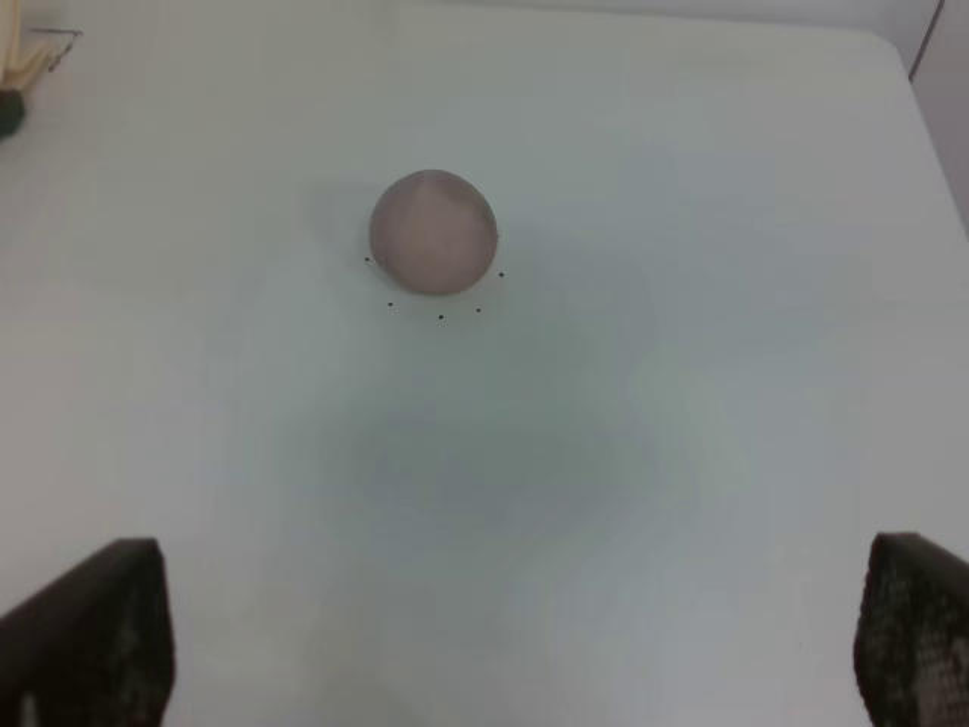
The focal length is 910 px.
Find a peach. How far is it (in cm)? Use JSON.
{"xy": [435, 230], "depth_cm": 45.3}
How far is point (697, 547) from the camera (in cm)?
39.8
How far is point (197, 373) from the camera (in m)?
0.463
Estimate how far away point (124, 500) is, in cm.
41.6
